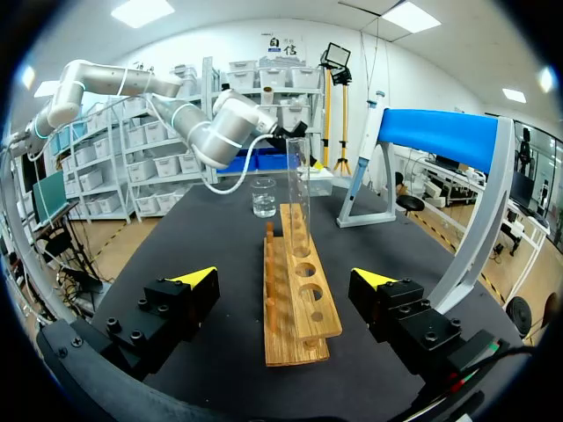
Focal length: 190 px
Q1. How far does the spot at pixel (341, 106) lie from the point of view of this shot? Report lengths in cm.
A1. That's 211.8 cm.

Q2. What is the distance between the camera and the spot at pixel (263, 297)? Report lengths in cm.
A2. It's roughly 24.1 cm from the lens.

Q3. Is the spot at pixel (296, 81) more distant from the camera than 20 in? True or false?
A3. true

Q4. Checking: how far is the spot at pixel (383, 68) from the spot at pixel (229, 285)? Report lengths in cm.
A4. That's roughly 314.8 cm.

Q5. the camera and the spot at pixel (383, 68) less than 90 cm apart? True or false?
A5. false

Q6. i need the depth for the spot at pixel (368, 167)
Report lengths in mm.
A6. About 2519 mm from the camera.

